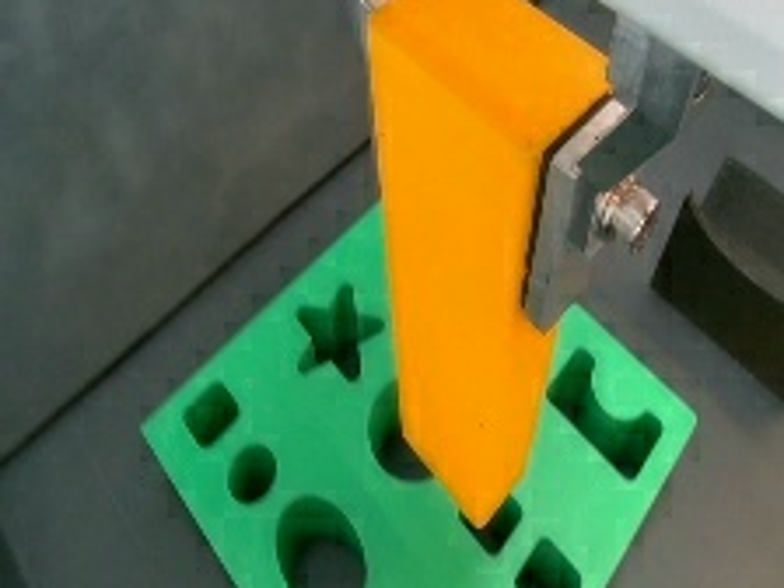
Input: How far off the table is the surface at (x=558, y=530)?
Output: It's 4.7 cm up.
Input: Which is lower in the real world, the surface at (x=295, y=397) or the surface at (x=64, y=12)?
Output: The surface at (x=295, y=397) is lower.
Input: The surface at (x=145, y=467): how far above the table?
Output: Its height is 0.0 cm.
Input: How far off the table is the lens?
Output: It's 33.1 cm up.
